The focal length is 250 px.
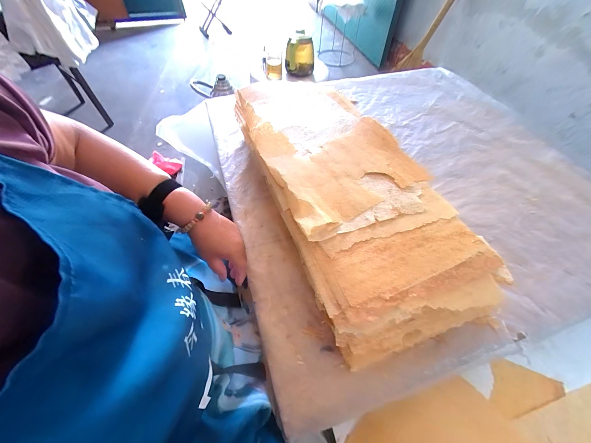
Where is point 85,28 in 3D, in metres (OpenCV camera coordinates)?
(-1.036, -0.949, 1.247)

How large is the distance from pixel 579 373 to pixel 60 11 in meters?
2.112

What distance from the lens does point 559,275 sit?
1.733 ft

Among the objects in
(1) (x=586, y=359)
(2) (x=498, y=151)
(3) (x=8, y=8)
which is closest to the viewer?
(1) (x=586, y=359)

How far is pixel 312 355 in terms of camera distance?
1.423ft

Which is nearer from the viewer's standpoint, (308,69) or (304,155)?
(304,155)

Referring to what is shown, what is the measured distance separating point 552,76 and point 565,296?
108.7 cm

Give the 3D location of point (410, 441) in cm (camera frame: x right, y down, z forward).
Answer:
(19.1, 36.7, 42.2)

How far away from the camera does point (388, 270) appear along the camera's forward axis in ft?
1.260

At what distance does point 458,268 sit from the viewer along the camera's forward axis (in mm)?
385

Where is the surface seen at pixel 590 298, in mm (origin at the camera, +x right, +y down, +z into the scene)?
(577, 152, 496)

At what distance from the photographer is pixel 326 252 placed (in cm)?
41.2

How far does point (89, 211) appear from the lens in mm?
210

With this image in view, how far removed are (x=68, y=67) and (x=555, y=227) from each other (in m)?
1.944

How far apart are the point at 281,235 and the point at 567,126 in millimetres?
1326

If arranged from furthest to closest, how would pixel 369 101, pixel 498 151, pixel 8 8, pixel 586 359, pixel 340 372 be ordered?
pixel 8 8 > pixel 369 101 > pixel 498 151 > pixel 586 359 > pixel 340 372

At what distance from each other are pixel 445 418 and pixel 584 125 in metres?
1.291

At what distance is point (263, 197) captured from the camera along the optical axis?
0.632 meters

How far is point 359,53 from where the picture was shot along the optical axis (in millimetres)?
2124

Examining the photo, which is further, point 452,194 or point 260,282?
point 452,194

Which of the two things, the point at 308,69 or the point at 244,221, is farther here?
the point at 308,69

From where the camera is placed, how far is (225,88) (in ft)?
4.113

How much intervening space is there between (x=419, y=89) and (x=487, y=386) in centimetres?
96.4
